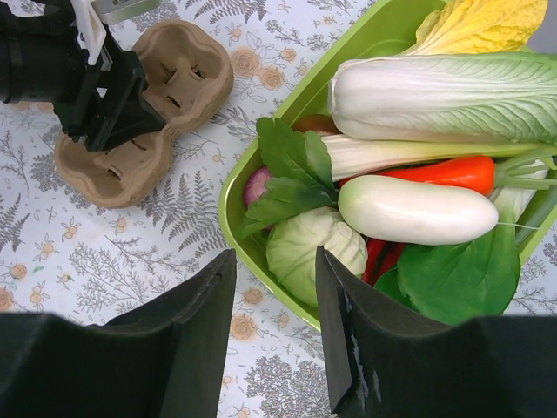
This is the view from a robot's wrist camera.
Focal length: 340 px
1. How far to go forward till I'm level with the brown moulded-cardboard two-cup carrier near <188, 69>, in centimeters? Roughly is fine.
30 centimeters
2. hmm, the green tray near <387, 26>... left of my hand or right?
right
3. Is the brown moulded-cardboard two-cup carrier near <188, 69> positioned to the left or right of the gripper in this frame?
left
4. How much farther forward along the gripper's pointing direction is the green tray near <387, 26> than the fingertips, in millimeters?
332 millimeters
